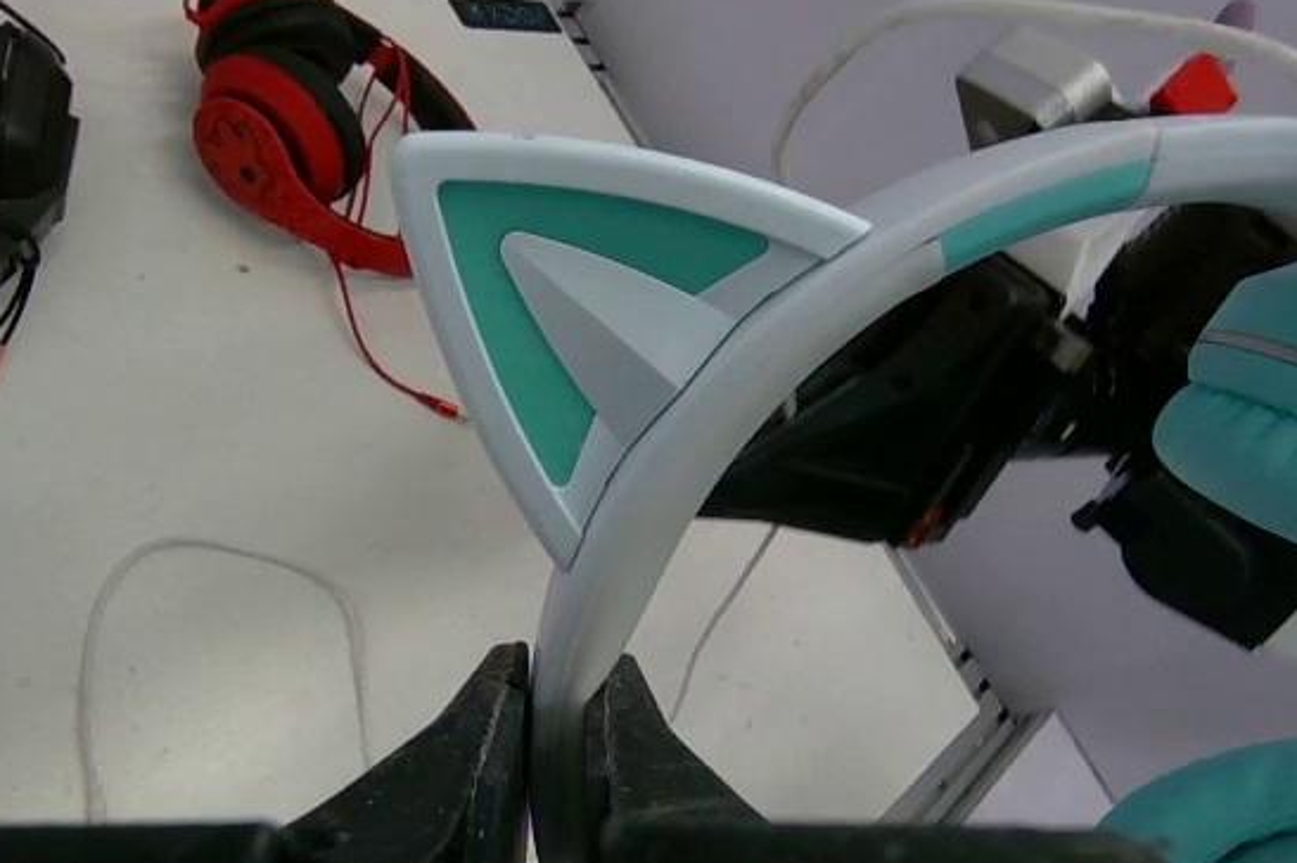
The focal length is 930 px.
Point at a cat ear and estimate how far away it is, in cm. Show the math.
Location: (584, 271)
Edge pixels: (419, 133), (692, 376)
Size in the image = √((692 - 419)² + (376 - 133)²) = 365 px
Actual size ≈ 4.0 cm
Depth = focal length × actual size / size in the image = 930 × 4.0 / 365 = 10.2 cm
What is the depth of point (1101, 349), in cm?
33.5
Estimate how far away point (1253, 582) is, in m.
0.329
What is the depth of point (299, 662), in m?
0.455
